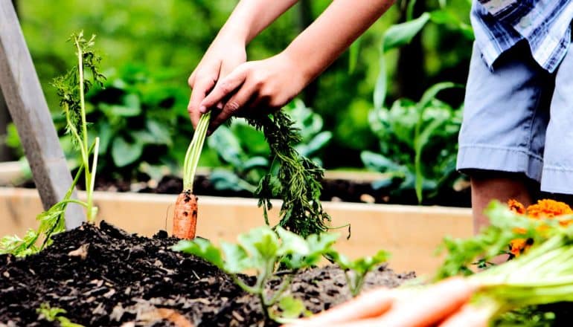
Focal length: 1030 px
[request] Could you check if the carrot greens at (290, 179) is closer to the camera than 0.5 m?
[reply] no
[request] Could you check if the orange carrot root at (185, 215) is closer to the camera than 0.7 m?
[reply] no
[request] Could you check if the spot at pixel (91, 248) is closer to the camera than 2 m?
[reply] yes
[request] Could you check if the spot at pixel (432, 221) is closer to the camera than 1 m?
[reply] no
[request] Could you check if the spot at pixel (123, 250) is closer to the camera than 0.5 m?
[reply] no
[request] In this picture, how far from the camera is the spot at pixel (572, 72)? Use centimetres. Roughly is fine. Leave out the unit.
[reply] 113
